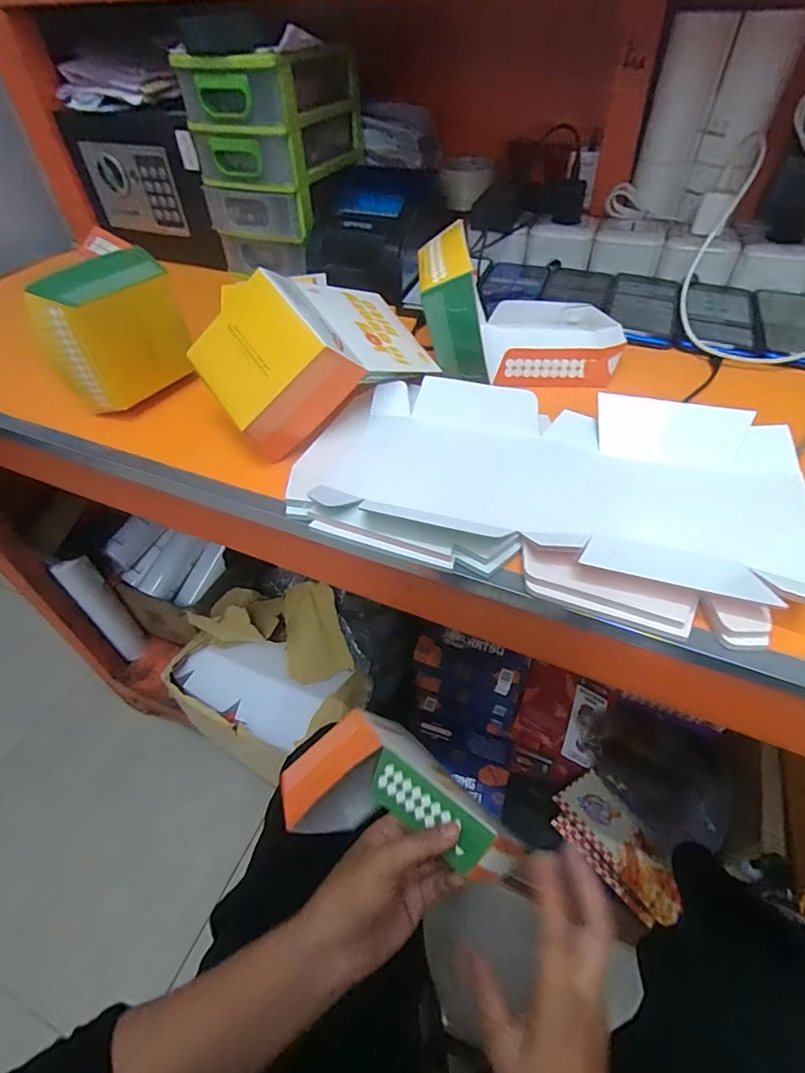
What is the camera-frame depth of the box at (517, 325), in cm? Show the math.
Edges: (417, 256), (610, 380)
True span parallel to the image plane ≈ 21.4 cm
Span in pixels = √((610 − 417)² + (380 − 256)²) = 229 px
Focal length ≈ 500 px
Distance from the camera = focal length × true span ÷ span in pixels = 500 × 21.4 ÷ 229 = 46.7 cm
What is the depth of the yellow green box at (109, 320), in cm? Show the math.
Edges: (84, 259), (143, 403)
True span parallel to the image plane ≈ 13.8 cm
Span in pixels = √((143 − 84)² + (403 − 259)²) = 156 px
Distance from the camera = focal length × true span ÷ span in pixels = 500 × 13.8 ÷ 156 = 44.2 cm
